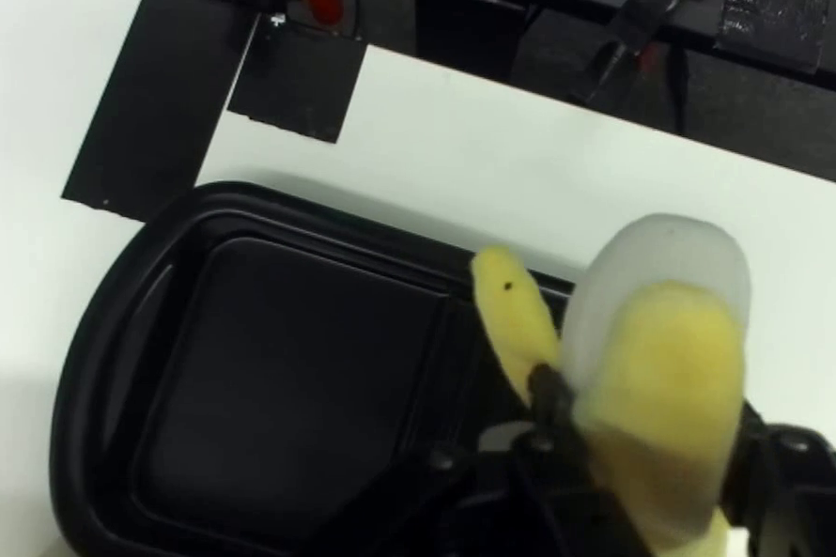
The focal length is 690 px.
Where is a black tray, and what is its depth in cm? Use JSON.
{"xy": [279, 354], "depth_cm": 28.7}
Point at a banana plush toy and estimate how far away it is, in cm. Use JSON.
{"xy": [646, 356], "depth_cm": 14.2}
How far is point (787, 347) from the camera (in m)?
0.311
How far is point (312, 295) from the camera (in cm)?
29.0
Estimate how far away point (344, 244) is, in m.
0.272
